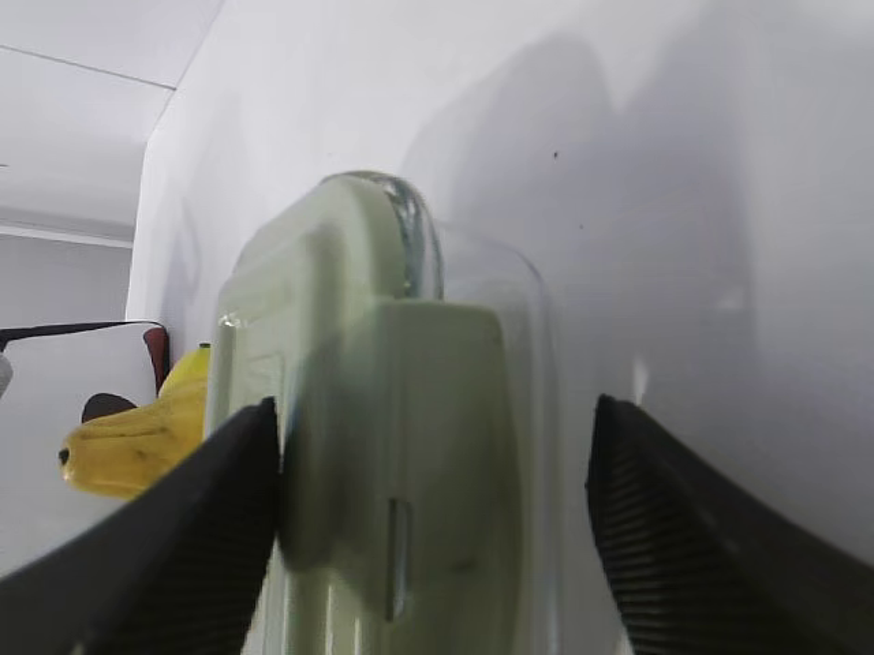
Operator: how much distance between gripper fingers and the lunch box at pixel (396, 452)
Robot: About 1.7 cm
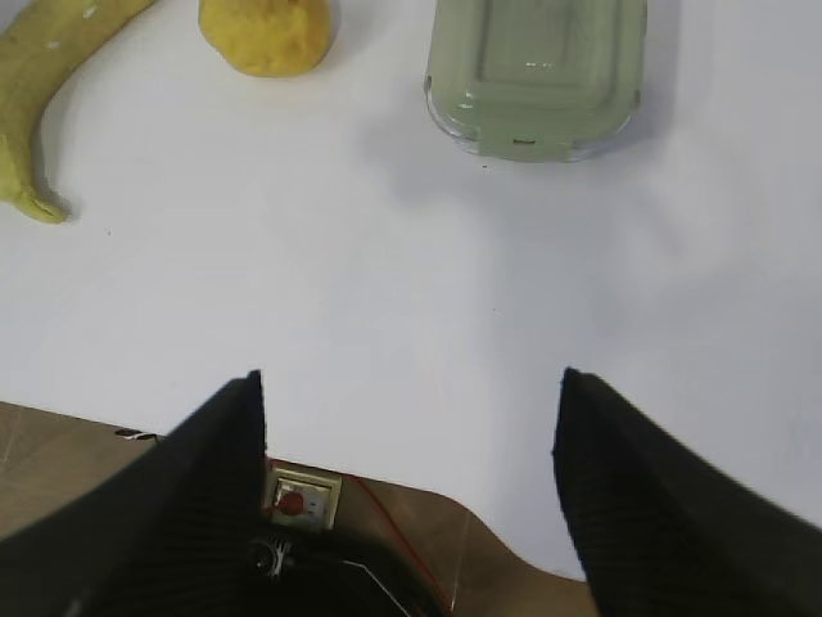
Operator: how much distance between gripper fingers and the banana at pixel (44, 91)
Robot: About 38.8 cm
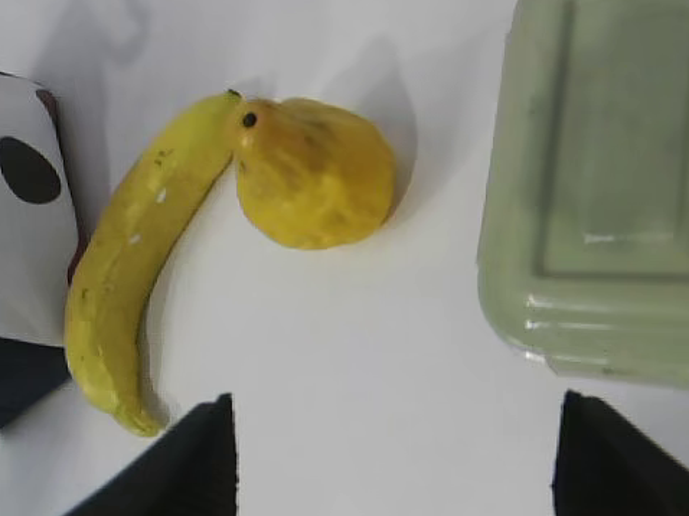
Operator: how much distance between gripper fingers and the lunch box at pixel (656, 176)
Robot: About 13.5 cm
